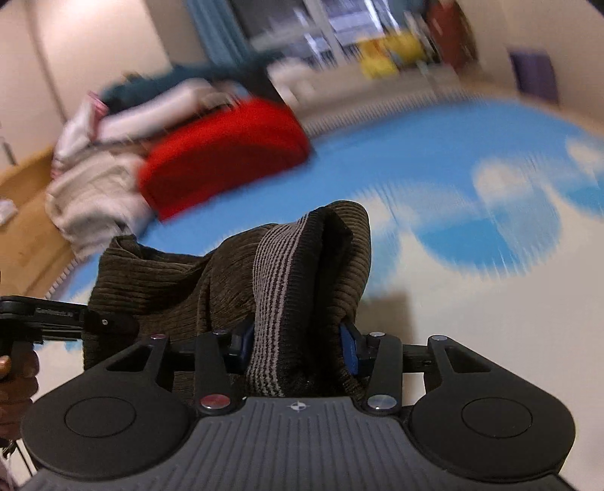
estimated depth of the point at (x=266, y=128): 771 millimetres
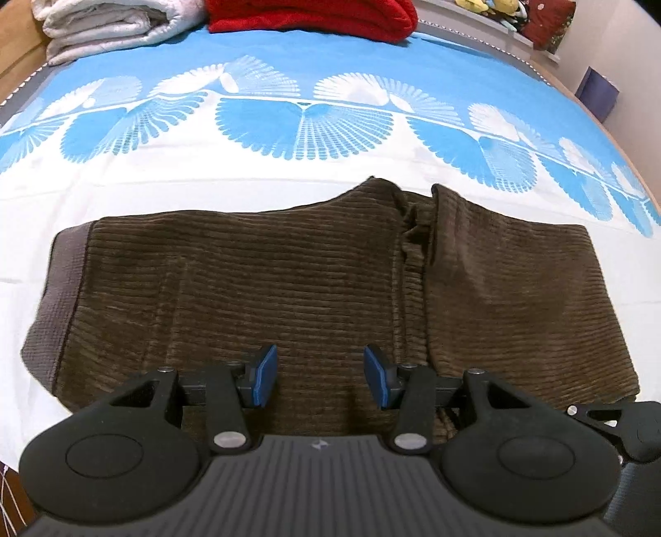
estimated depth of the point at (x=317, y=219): 269 millimetres
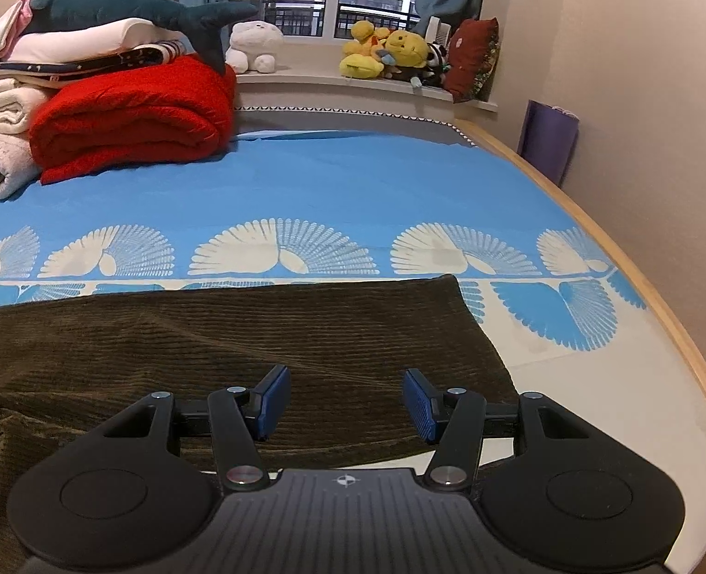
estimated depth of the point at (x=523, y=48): 995 millimetres
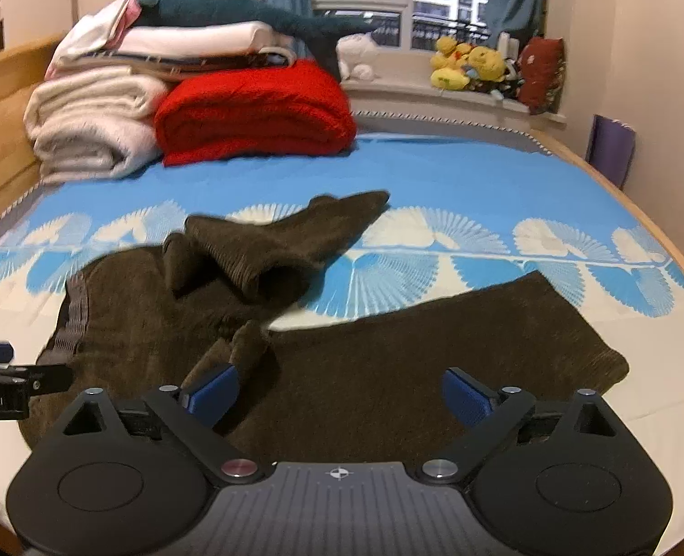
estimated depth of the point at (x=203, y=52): 761 millimetres
